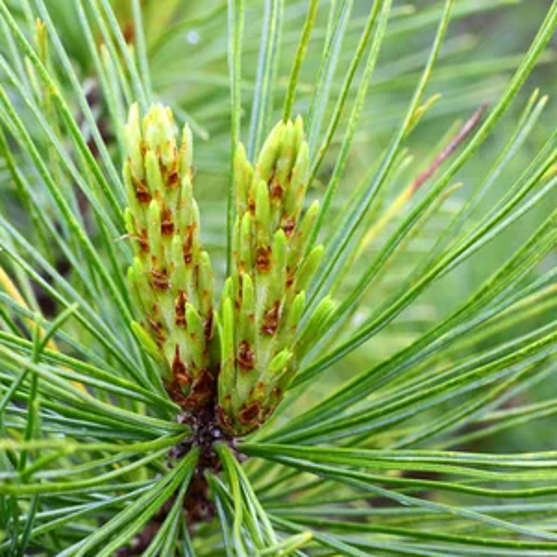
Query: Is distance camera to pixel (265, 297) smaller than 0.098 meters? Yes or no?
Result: no
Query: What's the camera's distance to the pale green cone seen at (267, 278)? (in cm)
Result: 22.2 centimeters
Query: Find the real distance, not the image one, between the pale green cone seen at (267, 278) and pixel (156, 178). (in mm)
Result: 21 millimeters
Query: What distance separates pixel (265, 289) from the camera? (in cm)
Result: 22.3 centimeters
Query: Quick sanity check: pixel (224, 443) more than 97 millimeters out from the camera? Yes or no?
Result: yes
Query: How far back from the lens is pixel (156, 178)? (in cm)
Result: 21.9 centimeters
